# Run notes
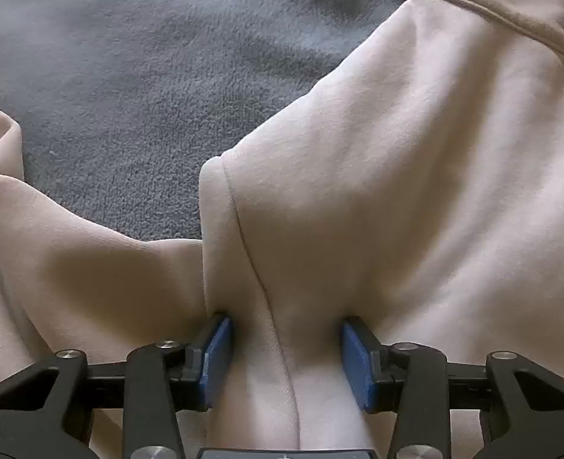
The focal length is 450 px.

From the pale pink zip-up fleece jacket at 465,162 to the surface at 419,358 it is 7.9 centimeters.
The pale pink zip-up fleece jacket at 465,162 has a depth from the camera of 14.7 centimeters.
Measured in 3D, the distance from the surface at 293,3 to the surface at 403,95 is 9.6 centimeters.
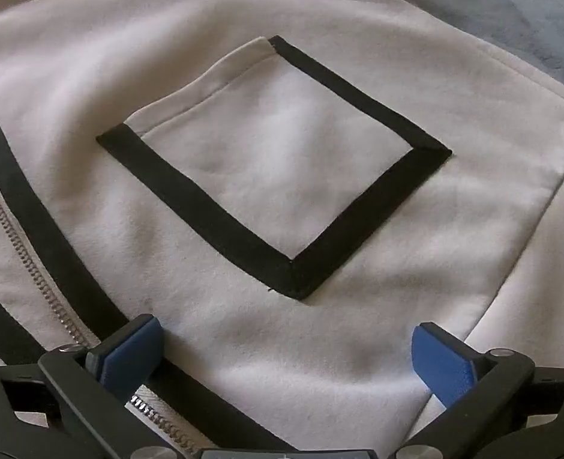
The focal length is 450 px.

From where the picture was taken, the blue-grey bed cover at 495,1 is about 36.4 centimeters away.
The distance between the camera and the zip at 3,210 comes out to 16.5 centimeters.
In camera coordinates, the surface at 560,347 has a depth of 14.4 centimeters.
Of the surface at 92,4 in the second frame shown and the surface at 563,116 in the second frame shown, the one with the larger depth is the surface at 92,4 in the second frame shown.
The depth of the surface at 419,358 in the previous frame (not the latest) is 9.9 centimeters.
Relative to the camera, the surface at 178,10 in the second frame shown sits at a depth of 25.3 centimeters.
